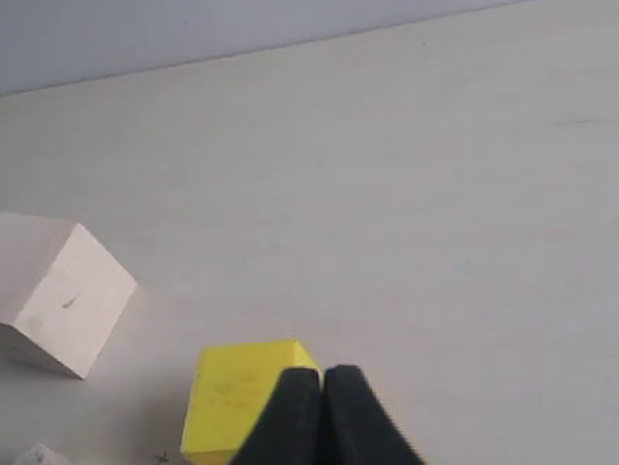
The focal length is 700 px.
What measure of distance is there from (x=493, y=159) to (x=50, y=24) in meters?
0.44

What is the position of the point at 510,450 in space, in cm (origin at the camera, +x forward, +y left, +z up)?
(36.4, -10.4, -11.2)

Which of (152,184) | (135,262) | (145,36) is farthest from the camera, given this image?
(145,36)

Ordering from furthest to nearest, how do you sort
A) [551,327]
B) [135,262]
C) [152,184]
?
[152,184] → [135,262] → [551,327]

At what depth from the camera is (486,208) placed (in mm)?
456

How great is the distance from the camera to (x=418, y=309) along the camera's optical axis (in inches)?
16.92

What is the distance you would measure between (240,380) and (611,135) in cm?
28.4

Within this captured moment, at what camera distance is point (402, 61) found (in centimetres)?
56.9

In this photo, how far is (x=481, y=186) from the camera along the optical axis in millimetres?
467

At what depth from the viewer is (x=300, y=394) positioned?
10.3 cm

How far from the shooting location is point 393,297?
17.34 inches

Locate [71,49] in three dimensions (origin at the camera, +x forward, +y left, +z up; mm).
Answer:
(688, 233, 179)

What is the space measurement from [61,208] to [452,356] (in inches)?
14.63

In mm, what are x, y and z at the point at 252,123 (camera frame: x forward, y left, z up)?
(588, 48, 92)

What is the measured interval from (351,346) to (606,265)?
15.6 cm

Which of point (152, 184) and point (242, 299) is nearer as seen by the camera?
point (242, 299)

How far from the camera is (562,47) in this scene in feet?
1.69

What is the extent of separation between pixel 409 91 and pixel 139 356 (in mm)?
282

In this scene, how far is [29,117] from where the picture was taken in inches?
27.95

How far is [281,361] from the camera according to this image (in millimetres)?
373

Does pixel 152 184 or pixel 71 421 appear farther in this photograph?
pixel 152 184

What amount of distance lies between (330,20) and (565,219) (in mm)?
286

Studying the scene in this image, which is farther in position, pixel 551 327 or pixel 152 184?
pixel 152 184
